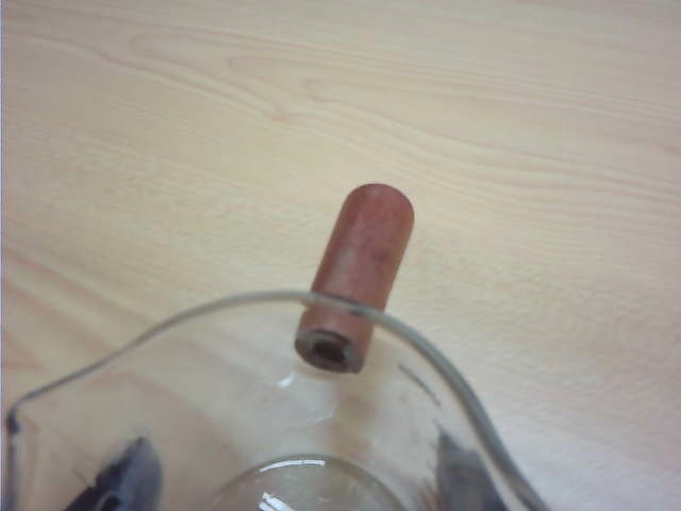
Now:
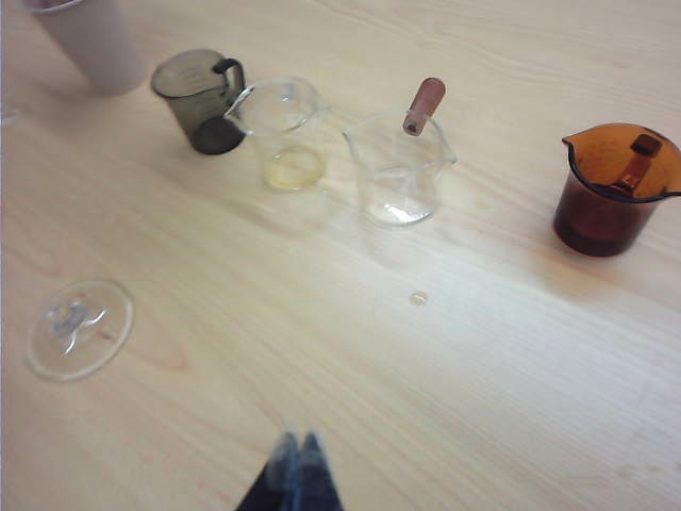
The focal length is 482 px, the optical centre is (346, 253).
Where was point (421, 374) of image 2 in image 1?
out of view
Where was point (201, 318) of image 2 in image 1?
out of view
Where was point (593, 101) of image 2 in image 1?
[664, 225]
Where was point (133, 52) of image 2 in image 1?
out of view
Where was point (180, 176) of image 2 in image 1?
out of view
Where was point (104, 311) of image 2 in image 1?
out of view
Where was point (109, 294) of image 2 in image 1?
out of view
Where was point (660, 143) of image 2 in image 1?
out of view
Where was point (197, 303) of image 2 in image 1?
out of view
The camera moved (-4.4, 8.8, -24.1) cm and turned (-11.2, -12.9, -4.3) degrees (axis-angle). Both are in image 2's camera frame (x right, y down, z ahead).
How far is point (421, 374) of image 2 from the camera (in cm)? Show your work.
Match in image 1: out of view, so can't triangulate
Depth by eye ≈ 27.9 cm
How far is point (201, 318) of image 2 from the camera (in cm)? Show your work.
Match in image 1: out of view, so can't triangulate
Depth by eye ≈ 32.0 cm
